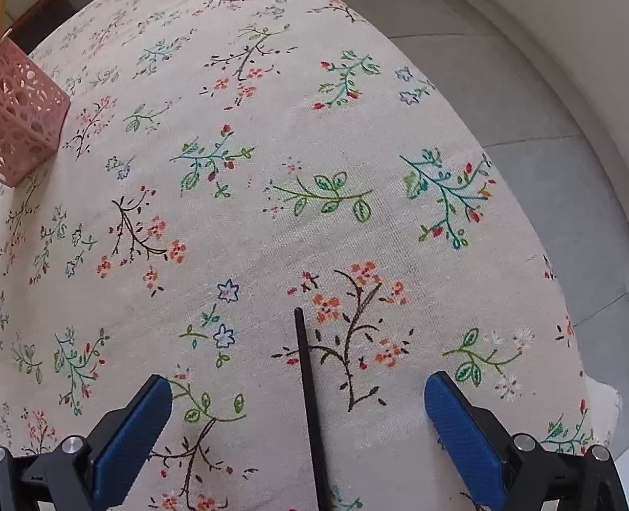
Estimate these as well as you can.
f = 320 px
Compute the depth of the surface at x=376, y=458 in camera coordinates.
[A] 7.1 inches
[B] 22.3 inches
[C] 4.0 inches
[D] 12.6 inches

C

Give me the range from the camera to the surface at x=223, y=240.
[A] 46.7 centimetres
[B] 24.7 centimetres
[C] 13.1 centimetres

C

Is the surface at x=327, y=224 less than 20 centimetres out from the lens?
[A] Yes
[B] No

A

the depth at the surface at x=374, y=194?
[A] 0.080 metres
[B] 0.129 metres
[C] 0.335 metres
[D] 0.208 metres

B

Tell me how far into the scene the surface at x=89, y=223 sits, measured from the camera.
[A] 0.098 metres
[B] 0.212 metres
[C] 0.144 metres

C

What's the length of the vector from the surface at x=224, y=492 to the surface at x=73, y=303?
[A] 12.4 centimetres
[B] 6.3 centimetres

A

